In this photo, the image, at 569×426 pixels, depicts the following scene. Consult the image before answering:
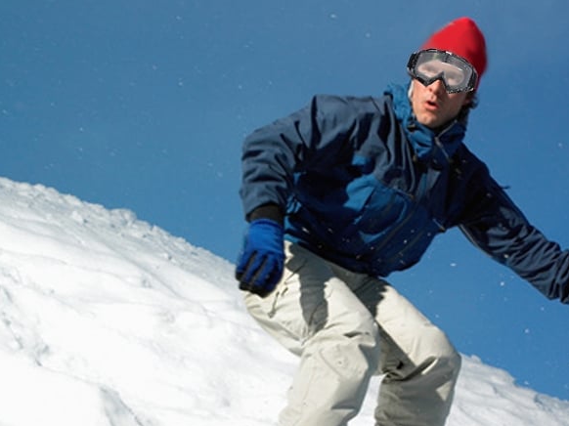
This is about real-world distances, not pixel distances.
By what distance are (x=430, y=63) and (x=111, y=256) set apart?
157 inches

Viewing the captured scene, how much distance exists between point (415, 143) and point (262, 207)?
88cm

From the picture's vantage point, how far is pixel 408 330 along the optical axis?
367 cm

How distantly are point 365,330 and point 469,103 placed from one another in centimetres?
125

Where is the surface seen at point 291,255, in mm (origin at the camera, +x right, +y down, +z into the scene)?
(30, 174, 3533)

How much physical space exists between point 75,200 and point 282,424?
23.3 feet

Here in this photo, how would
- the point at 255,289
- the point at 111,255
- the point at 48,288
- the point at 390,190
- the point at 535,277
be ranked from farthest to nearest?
the point at 111,255, the point at 48,288, the point at 535,277, the point at 390,190, the point at 255,289

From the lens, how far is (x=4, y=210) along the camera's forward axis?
769 cm

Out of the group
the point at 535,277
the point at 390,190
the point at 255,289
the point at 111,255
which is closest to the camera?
the point at 255,289

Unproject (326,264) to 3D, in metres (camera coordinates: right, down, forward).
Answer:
(0.17, 0.21, 3.61)

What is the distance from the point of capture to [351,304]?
131 inches

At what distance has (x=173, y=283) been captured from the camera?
6842 millimetres

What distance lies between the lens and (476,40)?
3.91m

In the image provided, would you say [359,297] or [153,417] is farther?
[153,417]

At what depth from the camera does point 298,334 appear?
3.39m

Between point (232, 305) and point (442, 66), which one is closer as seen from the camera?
point (442, 66)

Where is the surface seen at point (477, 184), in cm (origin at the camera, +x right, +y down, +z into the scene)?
(93, -14, 416)

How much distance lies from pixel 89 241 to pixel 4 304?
193 centimetres

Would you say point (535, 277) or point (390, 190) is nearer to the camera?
point (390, 190)

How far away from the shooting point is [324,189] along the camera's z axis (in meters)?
3.64

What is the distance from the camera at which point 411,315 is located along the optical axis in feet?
12.3

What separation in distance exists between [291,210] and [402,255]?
541 mm

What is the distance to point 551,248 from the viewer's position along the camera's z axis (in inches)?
169
